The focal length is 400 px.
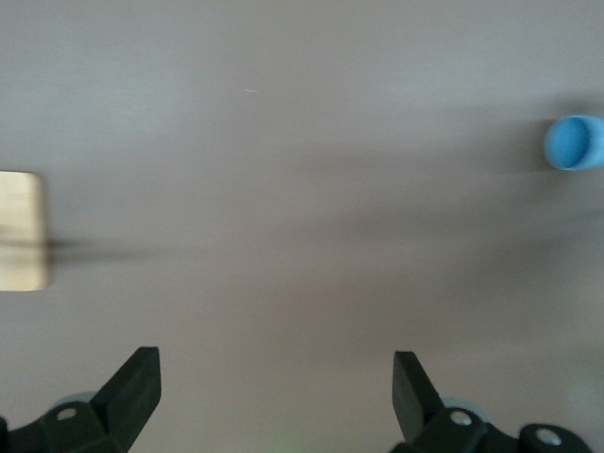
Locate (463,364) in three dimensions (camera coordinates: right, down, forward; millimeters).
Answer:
(277, 237, 680)

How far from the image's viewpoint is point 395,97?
55.6 cm

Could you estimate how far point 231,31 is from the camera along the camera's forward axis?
0.50 meters

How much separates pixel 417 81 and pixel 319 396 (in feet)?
1.68

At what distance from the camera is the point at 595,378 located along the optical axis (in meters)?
0.73

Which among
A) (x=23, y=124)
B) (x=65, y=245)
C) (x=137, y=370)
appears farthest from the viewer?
(x=65, y=245)

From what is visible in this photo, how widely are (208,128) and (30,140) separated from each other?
0.731 feet

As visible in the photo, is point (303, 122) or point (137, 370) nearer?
point (137, 370)

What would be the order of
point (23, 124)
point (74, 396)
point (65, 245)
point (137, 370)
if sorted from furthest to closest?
1. point (74, 396)
2. point (65, 245)
3. point (23, 124)
4. point (137, 370)

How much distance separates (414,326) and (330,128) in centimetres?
34.7

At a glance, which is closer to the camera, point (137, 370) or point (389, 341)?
point (137, 370)

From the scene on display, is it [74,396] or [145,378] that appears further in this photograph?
[74,396]

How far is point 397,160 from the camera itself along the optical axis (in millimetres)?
578

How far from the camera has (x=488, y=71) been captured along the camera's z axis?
56.8 cm

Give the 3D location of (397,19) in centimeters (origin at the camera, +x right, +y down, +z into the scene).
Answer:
(13.0, -28.0, 53.2)

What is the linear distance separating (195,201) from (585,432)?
841 mm

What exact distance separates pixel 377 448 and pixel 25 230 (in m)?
0.65

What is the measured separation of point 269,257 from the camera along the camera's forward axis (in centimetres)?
58.2

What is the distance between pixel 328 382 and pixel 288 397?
2.70 inches

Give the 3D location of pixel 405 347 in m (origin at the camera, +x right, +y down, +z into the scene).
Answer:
(0.171, 0.199, 0.653)

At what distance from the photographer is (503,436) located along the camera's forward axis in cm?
10.7

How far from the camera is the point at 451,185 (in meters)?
0.60

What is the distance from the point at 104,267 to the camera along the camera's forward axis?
550mm
